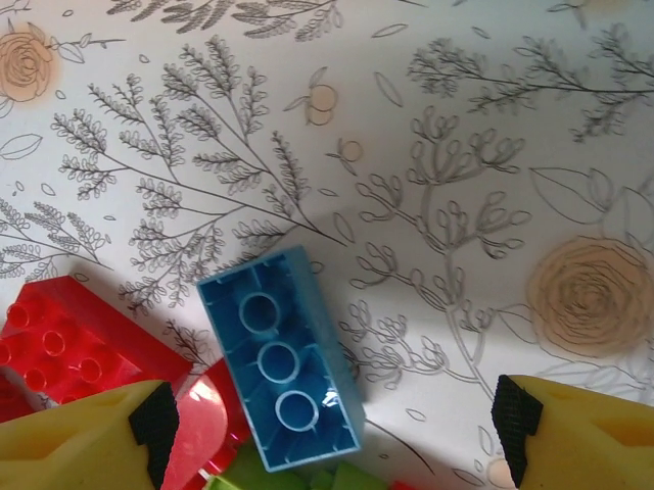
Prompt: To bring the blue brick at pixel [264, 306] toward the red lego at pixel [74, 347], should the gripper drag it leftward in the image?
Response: Yes

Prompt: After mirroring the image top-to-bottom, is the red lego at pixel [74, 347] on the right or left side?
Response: Left

